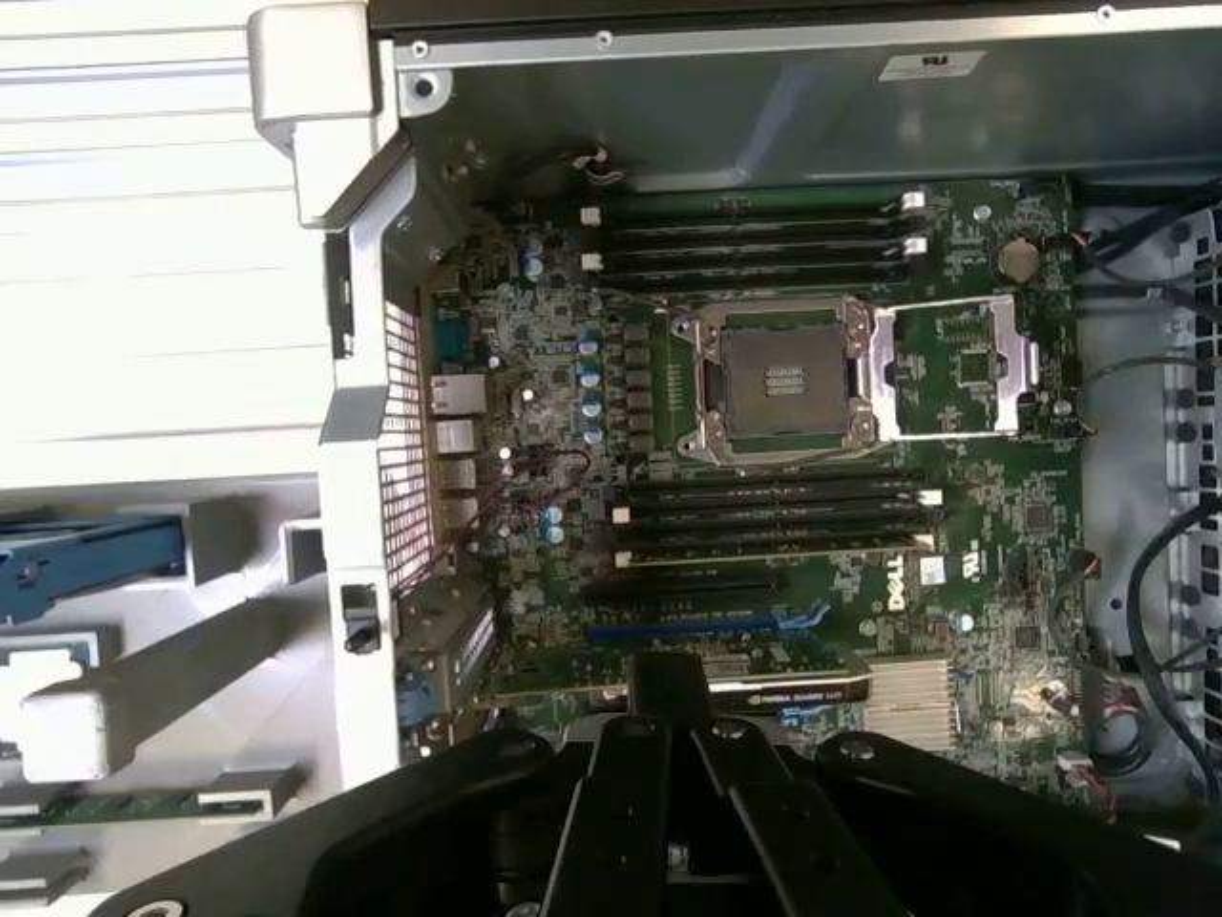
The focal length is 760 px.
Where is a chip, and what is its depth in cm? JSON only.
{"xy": [787, 377], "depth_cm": 35.5}
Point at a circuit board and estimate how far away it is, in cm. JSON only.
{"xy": [923, 587], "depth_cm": 36.2}
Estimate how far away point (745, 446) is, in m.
0.357
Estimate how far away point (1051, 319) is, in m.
0.359
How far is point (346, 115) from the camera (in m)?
0.204
